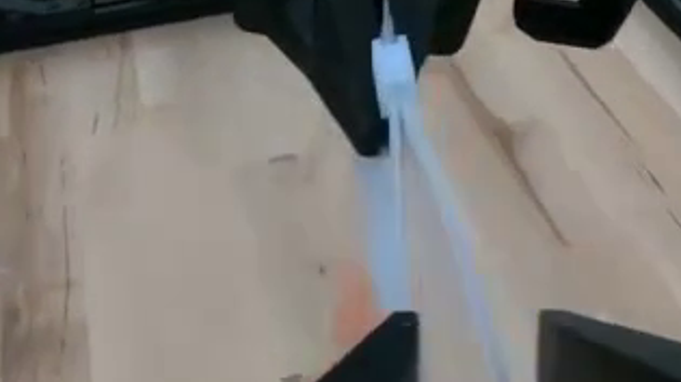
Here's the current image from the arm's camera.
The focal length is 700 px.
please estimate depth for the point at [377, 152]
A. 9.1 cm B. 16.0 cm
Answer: B
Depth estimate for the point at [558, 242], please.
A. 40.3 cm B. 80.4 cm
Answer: A
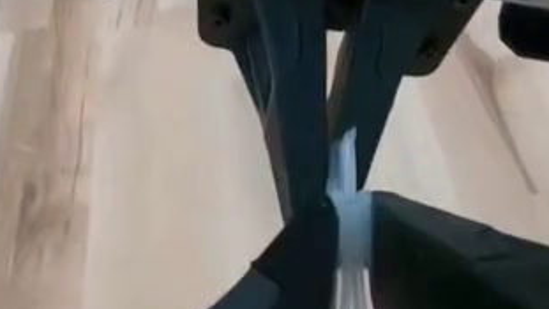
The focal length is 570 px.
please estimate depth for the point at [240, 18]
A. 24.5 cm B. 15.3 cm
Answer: B
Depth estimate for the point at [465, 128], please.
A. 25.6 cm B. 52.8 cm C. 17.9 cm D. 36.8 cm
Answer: D
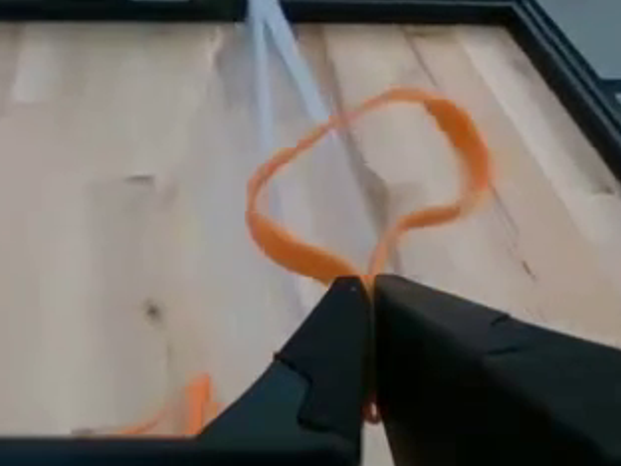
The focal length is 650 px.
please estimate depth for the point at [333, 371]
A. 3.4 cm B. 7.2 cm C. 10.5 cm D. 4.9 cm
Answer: B
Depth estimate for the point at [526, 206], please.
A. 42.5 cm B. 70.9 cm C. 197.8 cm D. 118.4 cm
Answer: A
